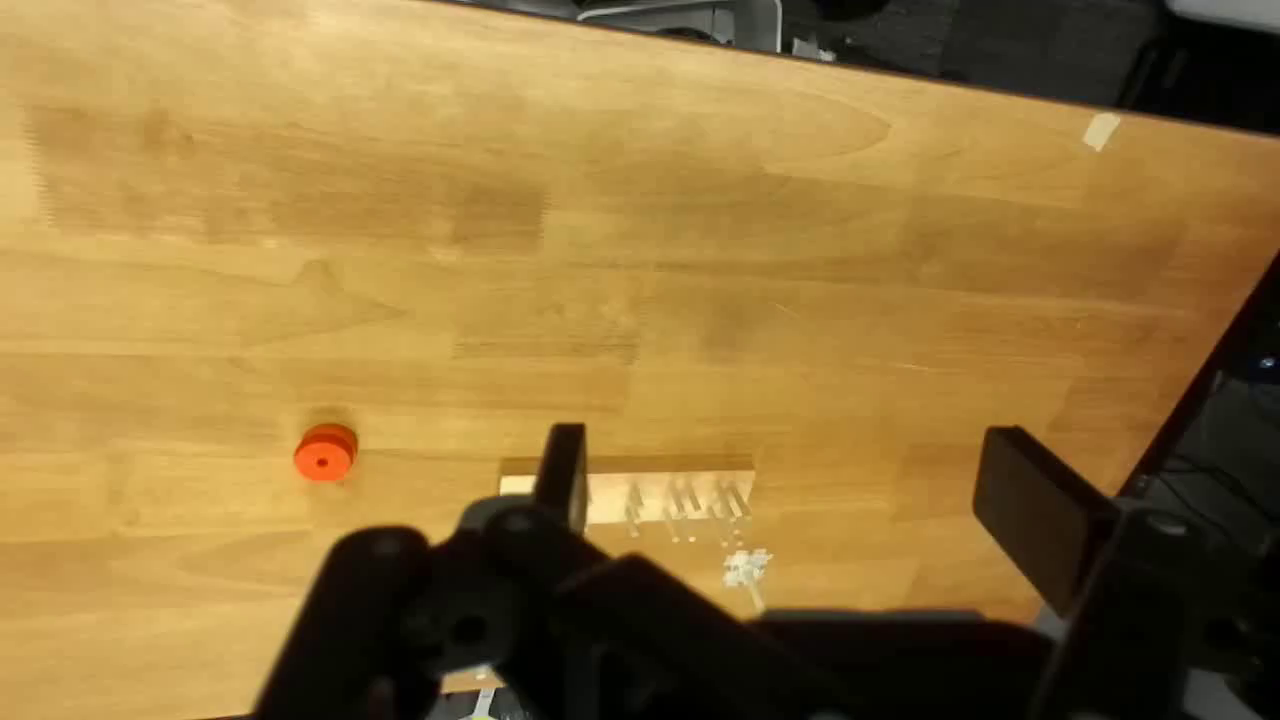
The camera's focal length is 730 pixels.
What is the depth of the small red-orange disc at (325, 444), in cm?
51.2
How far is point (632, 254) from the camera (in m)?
0.498
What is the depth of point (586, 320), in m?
0.517
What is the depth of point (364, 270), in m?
0.458
